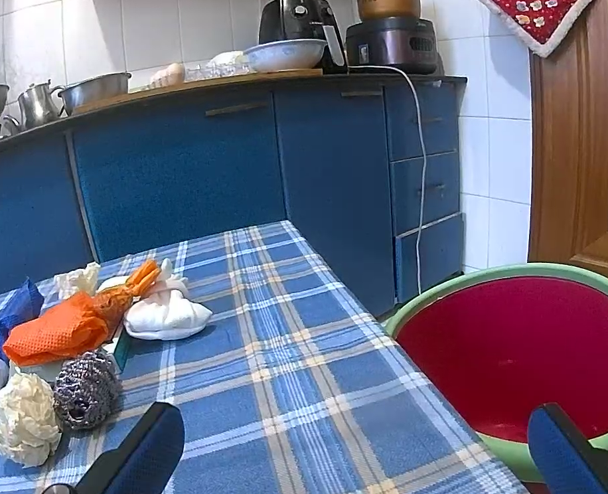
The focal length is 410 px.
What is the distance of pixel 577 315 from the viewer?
341 mm

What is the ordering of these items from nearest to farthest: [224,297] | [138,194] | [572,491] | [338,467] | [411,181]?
[572,491] → [338,467] → [224,297] → [138,194] → [411,181]

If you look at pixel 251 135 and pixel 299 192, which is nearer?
pixel 251 135

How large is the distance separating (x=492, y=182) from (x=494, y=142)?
0.150 m

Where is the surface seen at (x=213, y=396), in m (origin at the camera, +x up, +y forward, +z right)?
(-0.093, 0.243, -0.060)

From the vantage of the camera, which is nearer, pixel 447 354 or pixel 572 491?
pixel 572 491

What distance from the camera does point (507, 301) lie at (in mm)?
388

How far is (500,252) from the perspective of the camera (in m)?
1.401

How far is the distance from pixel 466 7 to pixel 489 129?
18.33 inches

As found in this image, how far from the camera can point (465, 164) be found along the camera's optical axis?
1.412m

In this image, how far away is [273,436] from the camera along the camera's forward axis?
0.205 meters

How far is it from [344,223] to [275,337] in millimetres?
849

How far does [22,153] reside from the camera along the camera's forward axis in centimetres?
61.2

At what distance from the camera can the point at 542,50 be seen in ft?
3.018

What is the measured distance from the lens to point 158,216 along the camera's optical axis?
0.810 meters

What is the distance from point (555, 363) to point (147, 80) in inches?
52.10

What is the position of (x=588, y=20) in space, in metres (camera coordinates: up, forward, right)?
(0.690, 0.828, 0.777)

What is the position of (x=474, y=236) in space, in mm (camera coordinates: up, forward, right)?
(48, 1470, 652)

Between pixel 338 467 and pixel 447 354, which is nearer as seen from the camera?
pixel 338 467

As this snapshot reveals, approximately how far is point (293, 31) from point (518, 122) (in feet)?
2.579

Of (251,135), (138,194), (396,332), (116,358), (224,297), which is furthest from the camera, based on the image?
(251,135)

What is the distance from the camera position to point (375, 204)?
46.77 inches

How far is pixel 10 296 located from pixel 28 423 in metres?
0.443
